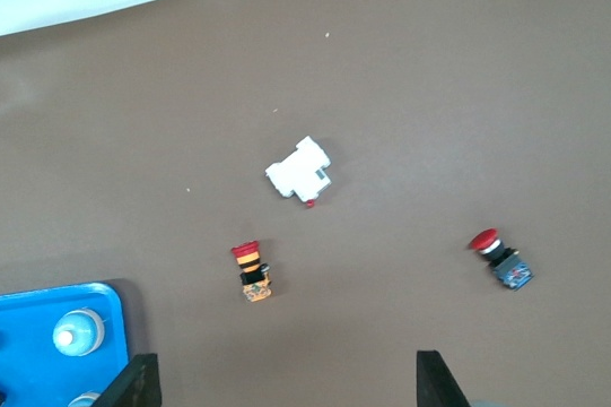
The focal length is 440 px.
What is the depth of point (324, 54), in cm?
60.7
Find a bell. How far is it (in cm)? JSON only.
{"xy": [77, 331], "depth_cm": 58.6}
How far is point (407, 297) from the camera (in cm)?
58.8
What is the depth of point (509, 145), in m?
0.581
